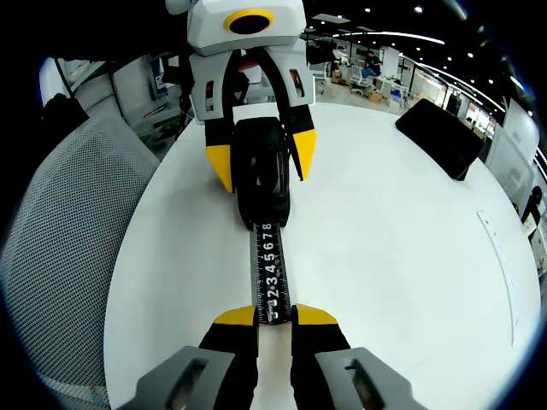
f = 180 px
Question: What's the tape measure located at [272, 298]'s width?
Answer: About 2.4 cm, judging by the image.

